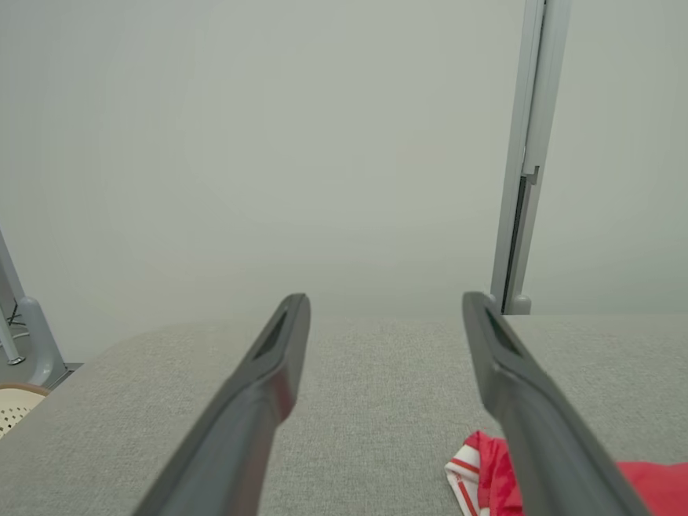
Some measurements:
Question: Please report the distance between the lens and point 421,449. [centimetres] Number only.
Answer: 27.2

Question: How much distance lies between point 376,338 and point 485,70, point to point? [centimetres] Number only.
Answer: 51.3

Question: Give me the depth of point 546,288. [centimetres] Number only.
Answer: 76.8

